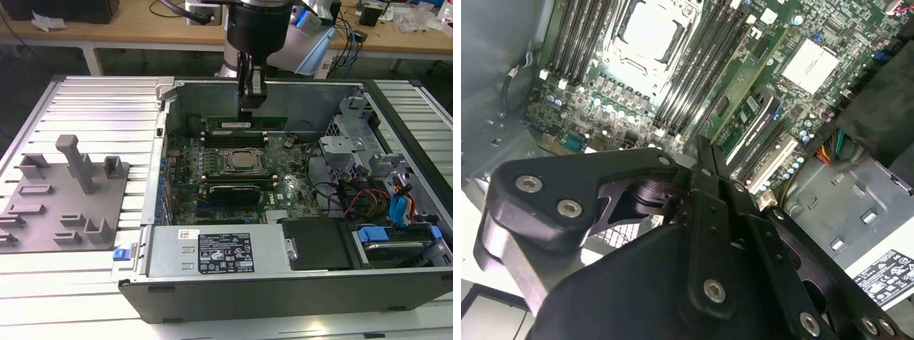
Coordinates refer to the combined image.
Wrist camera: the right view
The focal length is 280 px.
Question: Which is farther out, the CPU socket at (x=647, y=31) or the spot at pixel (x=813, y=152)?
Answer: spot at pixel (x=813, y=152)

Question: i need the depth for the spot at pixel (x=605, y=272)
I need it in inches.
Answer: 2.6

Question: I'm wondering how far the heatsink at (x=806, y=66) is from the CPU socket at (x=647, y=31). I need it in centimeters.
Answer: 16.3

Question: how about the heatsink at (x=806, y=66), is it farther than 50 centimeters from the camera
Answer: no

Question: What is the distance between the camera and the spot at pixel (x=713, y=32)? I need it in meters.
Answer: 0.276

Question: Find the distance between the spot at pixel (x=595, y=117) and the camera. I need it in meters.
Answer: 0.326

